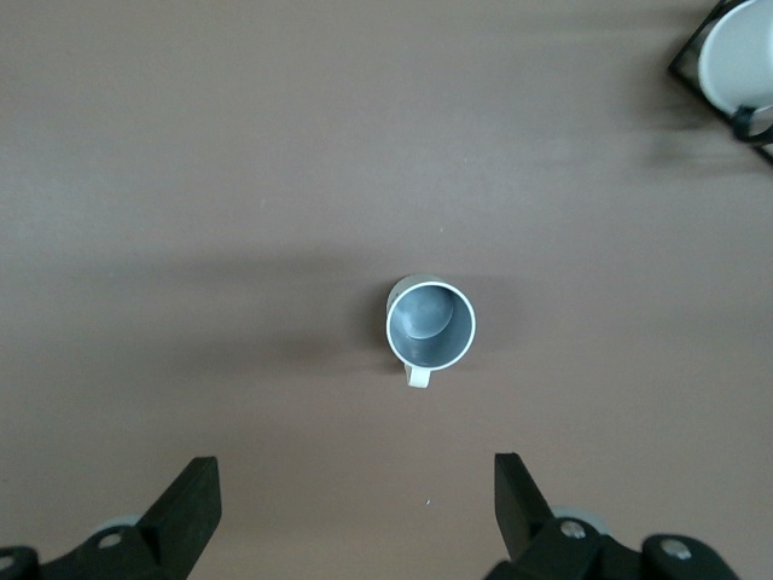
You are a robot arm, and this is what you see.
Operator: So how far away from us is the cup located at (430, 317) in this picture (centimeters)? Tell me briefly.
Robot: Maybe 51.6 centimetres.
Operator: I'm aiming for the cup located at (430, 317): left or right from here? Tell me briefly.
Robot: The answer is right.
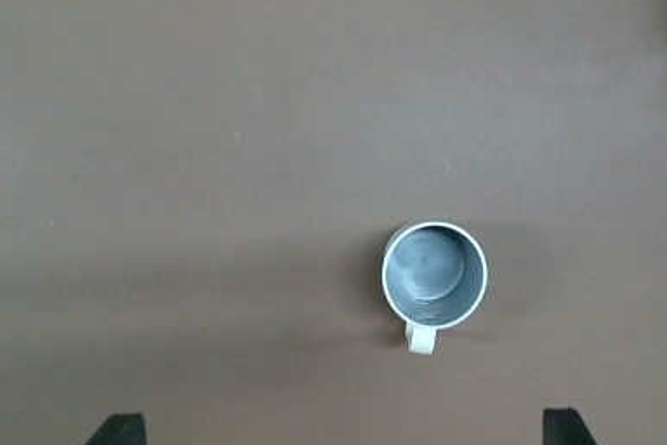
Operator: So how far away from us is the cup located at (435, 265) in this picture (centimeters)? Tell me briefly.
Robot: Maybe 60.8 centimetres.
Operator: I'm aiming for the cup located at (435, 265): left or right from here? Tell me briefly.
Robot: The answer is right.
